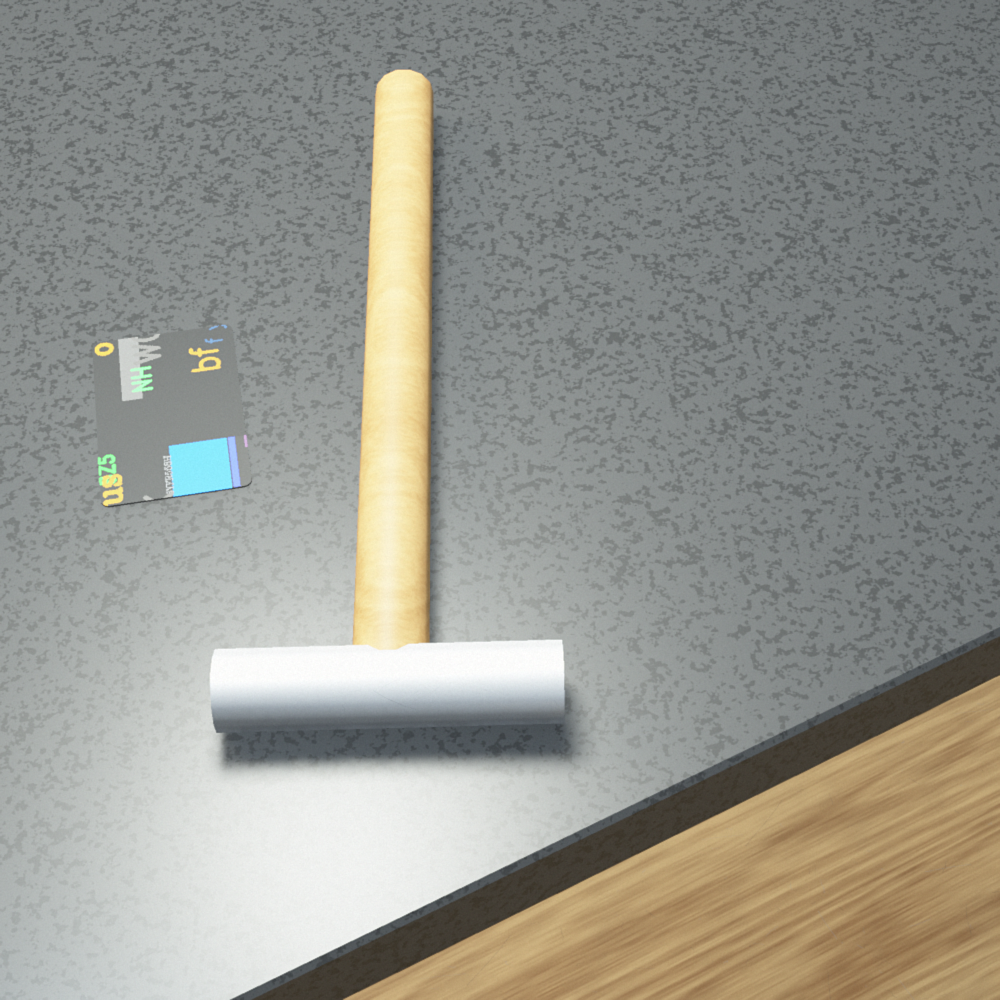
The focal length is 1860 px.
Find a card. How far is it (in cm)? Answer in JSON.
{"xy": [169, 416], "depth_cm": 69.2}
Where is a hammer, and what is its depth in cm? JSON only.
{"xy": [393, 509], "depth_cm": 62.6}
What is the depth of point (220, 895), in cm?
55.9
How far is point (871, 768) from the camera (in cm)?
166.5
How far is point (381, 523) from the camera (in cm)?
62.3
